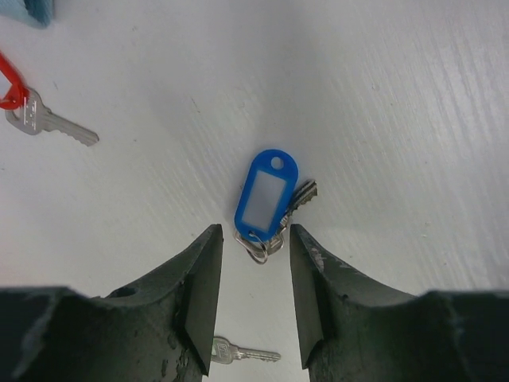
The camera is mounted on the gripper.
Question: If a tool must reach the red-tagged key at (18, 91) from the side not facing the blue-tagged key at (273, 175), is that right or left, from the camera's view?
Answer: left

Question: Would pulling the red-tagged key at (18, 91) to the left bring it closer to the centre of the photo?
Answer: no

